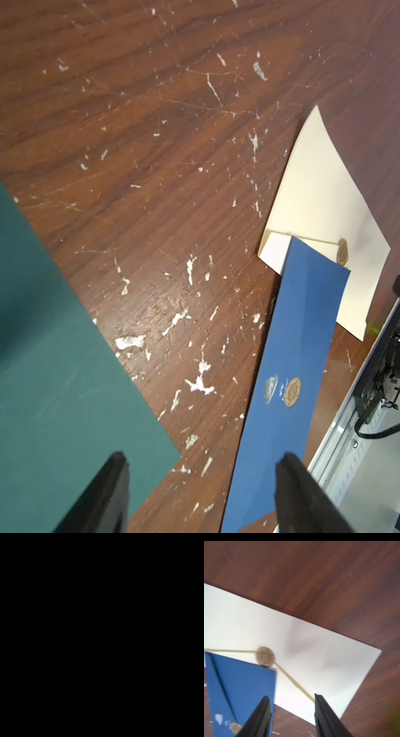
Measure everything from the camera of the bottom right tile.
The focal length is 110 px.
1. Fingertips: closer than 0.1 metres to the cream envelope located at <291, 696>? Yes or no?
Yes.
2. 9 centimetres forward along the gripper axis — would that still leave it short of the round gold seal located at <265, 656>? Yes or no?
No.
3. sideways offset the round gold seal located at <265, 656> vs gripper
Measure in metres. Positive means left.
0.029
